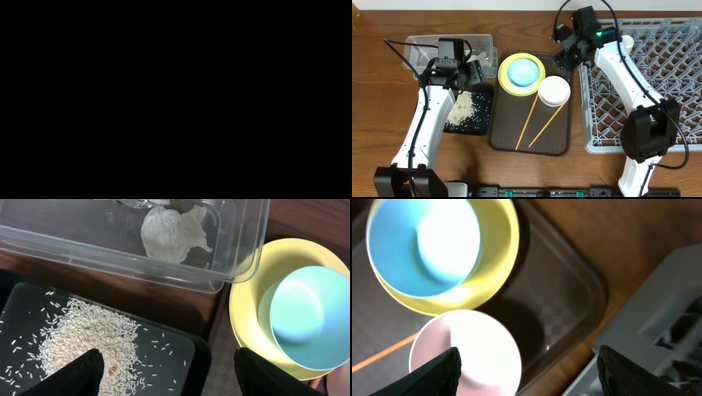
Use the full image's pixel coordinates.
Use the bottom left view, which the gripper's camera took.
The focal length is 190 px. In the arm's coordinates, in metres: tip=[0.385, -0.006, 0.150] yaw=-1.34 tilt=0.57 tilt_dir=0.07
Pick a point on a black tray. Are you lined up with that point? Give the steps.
Black tray: at (3, 297)
Going straight down, the gripper lands at: (153, 329)
Gap right in the image: about -0.189 m
Gap up in the image: about 0.039 m
Image right, in the arm's axes = (cos(yaw), sin(yaw)) = (cos(-1.34), sin(-1.34)) = (0.229, -0.973)
Image up, in the arm's axes = (-sin(yaw), cos(yaw)) = (0.973, 0.229)
Move = gap right * image right + gap up * image up = -0.189 * (0.229, -0.973) + 0.039 * (0.973, 0.229) = (-0.005, 0.193) m
New position = tip + move = (0.385, -0.006) + (-0.005, 0.193) = (0.380, 0.187) m
Distance to move = sqrt((-0.005)^2 + 0.193^2) = 0.193 m
Lined up (within 0.02 m)? 0.193 >= 0.02, so no
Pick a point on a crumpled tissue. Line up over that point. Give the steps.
Crumpled tissue: at (171, 233)
Going straight down, the gripper lands at: (153, 329)
Gap right in the image: about 0.018 m
Gap up in the image: about 0.115 m
Image right, in the arm's axes = (cos(yaw), sin(yaw)) = (cos(-1.34), sin(-1.34)) = (0.229, -0.973)
Image up, in the arm's axes = (-sin(yaw), cos(yaw)) = (0.973, 0.229)
Move = gap right * image right + gap up * image up = 0.018 * (0.229, -0.973) + 0.115 * (0.973, 0.229) = (0.116, 0.009) m
New position = tip + move = (0.385, -0.006) + (0.116, 0.009) = (0.501, 0.003) m
Distance to move = sqrt(0.116^2 + 0.009^2) = 0.116 m
Lined up before the move (within 0.02 m)? 0.116 >= 0.02, so no
